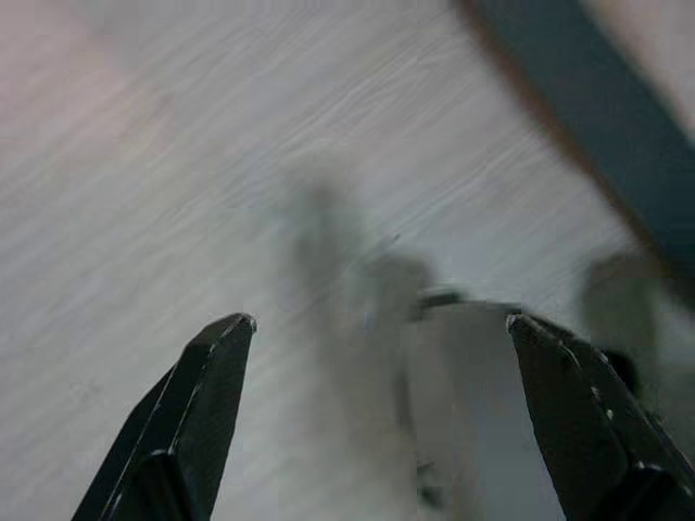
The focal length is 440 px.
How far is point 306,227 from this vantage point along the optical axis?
60.1cm

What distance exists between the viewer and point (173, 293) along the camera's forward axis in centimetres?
60.8

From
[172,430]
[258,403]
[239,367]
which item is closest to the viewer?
[172,430]

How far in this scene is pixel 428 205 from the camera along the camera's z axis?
1.945ft

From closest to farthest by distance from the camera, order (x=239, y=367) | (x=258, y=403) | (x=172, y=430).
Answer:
1. (x=172, y=430)
2. (x=239, y=367)
3. (x=258, y=403)

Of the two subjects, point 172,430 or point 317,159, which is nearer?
point 172,430

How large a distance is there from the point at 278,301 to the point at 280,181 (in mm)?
164

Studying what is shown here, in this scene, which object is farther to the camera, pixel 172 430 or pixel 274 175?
pixel 274 175

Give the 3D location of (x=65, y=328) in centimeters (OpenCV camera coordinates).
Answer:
(-40.6, 10.1, 62.1)

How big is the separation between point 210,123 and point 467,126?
1.192 feet

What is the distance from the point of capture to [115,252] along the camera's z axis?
0.621 m

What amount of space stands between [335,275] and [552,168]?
0.322 metres

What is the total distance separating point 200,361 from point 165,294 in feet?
1.887

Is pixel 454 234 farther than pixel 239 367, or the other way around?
pixel 454 234

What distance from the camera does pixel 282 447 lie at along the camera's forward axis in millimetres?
572

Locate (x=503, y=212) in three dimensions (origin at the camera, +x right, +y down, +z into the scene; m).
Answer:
(0.201, -0.060, 0.585)

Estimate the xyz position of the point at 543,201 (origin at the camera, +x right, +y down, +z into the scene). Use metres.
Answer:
(0.254, -0.075, 0.583)

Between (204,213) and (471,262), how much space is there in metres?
0.371

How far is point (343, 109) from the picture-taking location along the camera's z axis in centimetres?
61.8

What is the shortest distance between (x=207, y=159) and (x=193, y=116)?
0.229 ft

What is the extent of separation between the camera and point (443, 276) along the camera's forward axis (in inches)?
22.87

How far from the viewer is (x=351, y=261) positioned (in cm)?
59.0

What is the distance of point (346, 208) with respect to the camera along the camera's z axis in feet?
1.968
